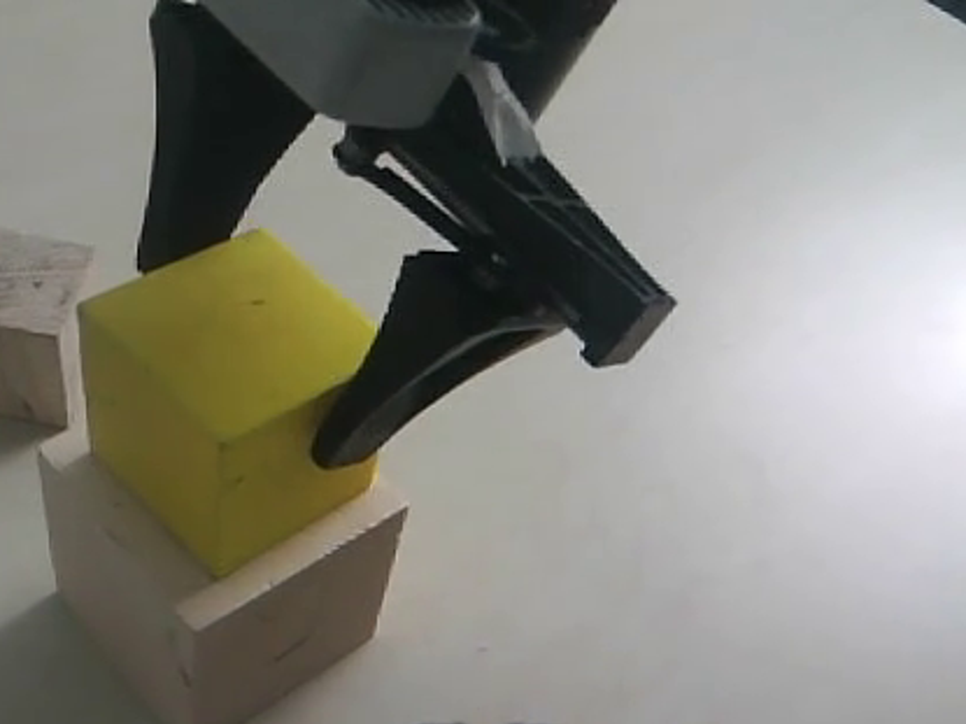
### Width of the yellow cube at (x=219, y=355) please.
86 millimetres

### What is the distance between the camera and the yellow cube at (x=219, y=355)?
294 millimetres

